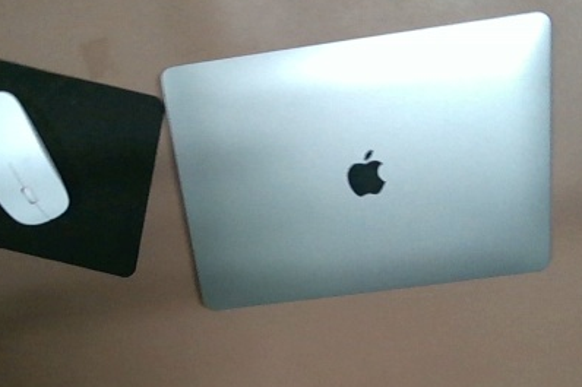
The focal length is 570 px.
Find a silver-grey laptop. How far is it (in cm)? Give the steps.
Pixel: (367, 164)
Opposite edges: (183, 194), (549, 139)
Size in the image = √((549 − 183)² + (194 − 139)²) = 370 px
Physical size ≈ 30.3 cm
Distance from the camera = focal length × physical size / size in the image = 570 × 30.3 / 370 = 46.7 cm
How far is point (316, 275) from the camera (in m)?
0.50
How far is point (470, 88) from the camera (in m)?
0.45
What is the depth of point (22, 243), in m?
0.50
